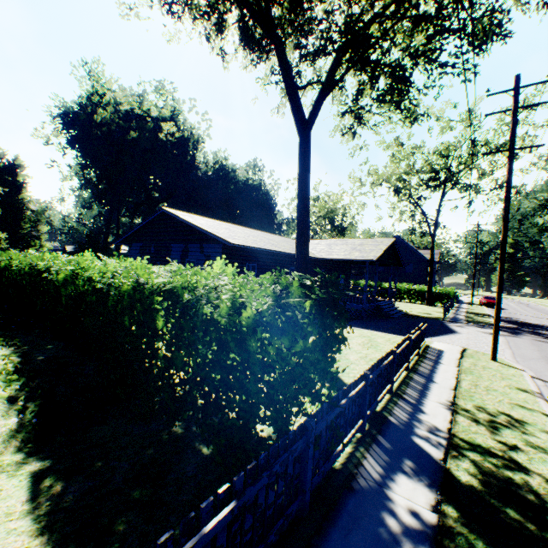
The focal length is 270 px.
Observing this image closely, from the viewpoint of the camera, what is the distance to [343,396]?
480 centimetres

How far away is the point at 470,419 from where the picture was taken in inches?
253

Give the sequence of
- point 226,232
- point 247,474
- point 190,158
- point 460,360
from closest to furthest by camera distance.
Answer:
point 247,474 → point 460,360 → point 226,232 → point 190,158

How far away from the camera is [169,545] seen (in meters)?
2.02

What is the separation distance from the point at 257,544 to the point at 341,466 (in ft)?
7.16

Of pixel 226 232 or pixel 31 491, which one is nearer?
pixel 31 491

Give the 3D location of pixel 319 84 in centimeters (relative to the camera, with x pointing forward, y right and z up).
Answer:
(1191, 199, 825)

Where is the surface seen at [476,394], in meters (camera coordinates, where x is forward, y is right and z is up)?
(7.93, 5.86, -3.48)

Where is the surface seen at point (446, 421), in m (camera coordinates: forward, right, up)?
(6.28, 3.95, -3.38)

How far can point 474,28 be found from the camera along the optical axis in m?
10.9

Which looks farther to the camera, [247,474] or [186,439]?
[186,439]

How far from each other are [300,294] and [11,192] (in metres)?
79.4

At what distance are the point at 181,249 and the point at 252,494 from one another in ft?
52.2

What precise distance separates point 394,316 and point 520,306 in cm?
3802

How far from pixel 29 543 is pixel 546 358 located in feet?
60.6

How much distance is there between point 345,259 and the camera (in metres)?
20.8

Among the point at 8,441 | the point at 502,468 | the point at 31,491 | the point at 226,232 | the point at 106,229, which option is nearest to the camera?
the point at 31,491

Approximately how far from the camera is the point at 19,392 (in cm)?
534

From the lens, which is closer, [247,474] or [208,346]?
[247,474]

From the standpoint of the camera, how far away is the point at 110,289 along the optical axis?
6.27m

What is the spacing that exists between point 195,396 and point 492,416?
7118 mm

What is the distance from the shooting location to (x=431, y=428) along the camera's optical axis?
594 centimetres

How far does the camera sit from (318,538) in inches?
130
